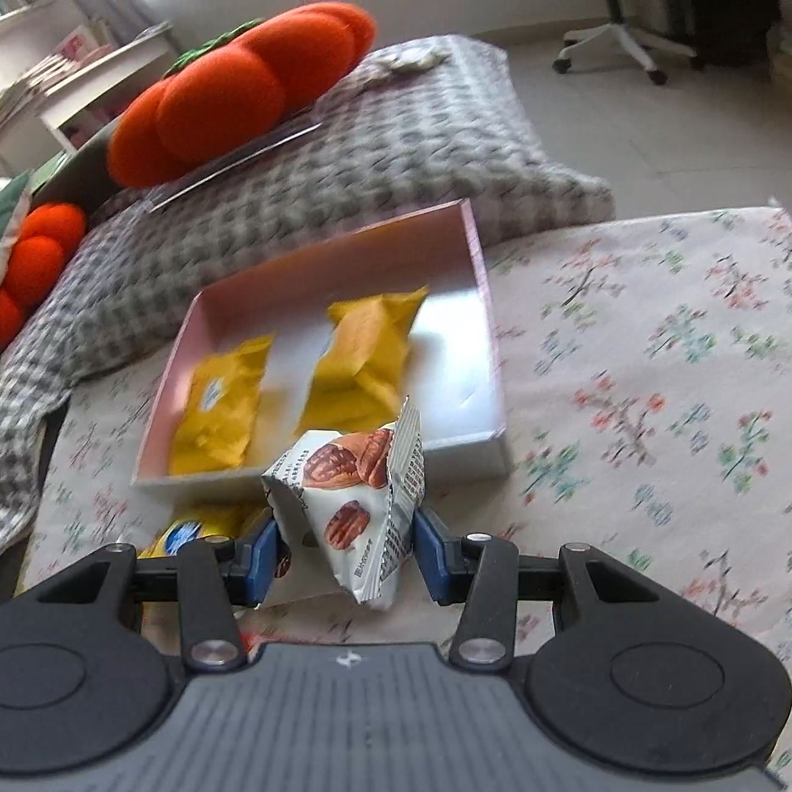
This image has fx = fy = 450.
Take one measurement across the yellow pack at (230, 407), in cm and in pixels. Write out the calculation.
Actual size ≈ 5.0 cm
Edge pixels: (189, 397), (256, 413)
Size in the image = √((256 − 189)² + (413 − 397)²) = 69 px
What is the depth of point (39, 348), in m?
0.50
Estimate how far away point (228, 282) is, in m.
0.38
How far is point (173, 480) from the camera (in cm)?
27.3
